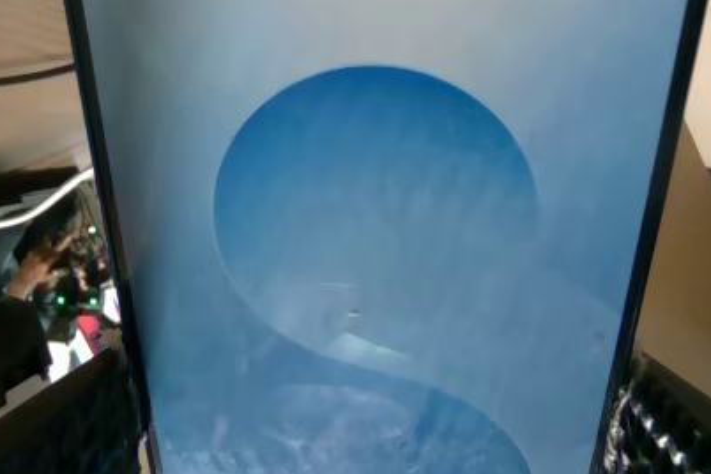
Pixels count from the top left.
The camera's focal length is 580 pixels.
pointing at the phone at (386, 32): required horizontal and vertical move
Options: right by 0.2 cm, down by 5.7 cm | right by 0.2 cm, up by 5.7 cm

right by 0.2 cm, up by 5.7 cm

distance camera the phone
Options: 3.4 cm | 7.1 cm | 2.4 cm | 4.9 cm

7.1 cm

